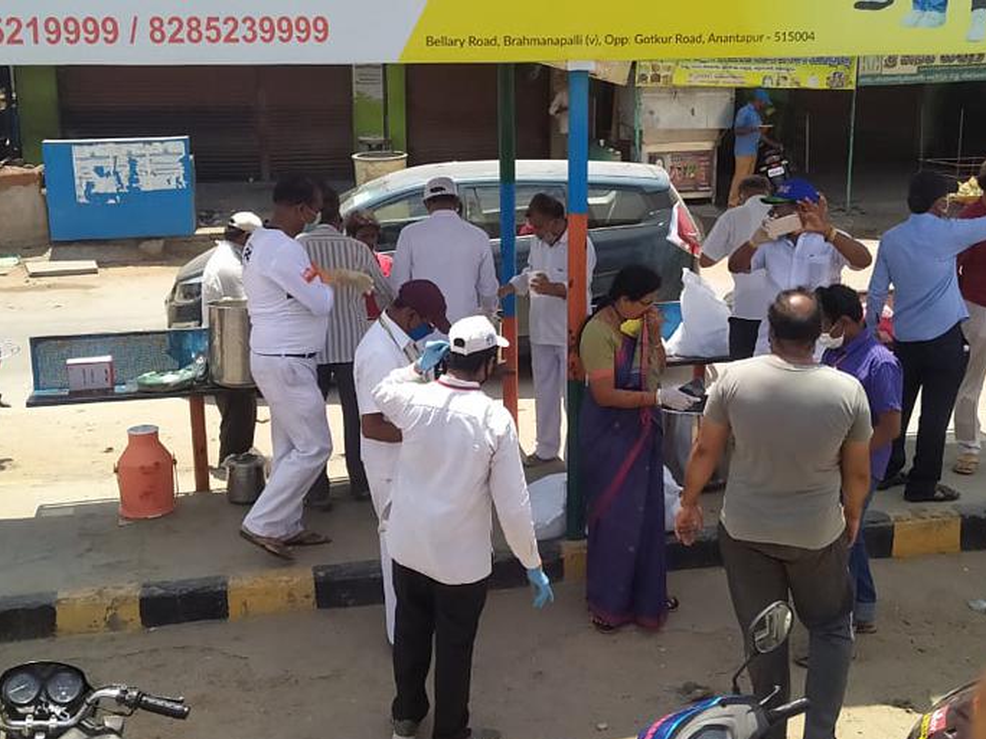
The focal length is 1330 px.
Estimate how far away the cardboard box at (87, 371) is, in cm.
707.0
